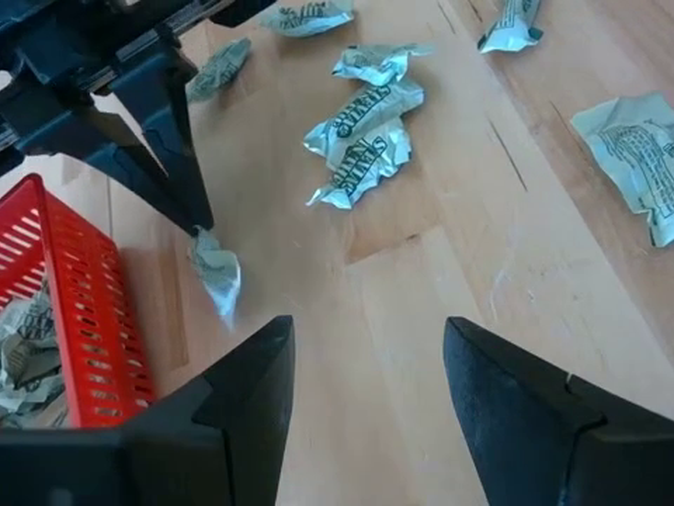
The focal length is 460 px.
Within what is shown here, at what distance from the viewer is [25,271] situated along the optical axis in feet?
0.812

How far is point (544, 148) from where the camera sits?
0.176m

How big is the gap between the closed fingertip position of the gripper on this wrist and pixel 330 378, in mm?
77

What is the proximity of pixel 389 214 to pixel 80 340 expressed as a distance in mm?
135

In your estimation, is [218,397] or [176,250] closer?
[218,397]

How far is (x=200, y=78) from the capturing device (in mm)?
261

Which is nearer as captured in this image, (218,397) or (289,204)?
(218,397)

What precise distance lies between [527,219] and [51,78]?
187 millimetres

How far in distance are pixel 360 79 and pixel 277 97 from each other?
48mm

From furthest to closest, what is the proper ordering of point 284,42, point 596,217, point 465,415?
1. point 284,42
2. point 596,217
3. point 465,415

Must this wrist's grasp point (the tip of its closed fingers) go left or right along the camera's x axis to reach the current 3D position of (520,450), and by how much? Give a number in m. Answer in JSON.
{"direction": "right", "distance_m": 0.021}

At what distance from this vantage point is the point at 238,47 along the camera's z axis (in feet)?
0.856

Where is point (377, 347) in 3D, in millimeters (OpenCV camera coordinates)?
(15, 37, 177)

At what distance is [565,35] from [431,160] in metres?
0.074

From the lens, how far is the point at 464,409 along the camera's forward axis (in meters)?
0.094

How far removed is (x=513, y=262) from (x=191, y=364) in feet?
0.481

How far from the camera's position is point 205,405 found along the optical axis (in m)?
0.063

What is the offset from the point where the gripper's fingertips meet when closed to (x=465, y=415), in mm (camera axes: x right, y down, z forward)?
(18, 13, -17)

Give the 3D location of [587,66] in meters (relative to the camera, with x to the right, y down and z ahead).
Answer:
(0.099, -0.073, 0.180)

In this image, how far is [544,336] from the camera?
0.154m

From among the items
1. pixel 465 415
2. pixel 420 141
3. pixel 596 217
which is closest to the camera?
pixel 465 415

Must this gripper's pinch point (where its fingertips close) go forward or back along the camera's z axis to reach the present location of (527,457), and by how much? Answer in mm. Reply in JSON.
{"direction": "back", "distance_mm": 39}

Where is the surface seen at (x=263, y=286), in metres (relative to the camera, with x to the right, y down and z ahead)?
(-0.034, 0.015, 0.208)

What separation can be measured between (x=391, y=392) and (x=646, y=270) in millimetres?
95

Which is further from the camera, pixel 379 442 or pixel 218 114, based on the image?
pixel 218 114

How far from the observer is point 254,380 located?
7.2 centimetres

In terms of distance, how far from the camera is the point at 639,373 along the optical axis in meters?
0.140
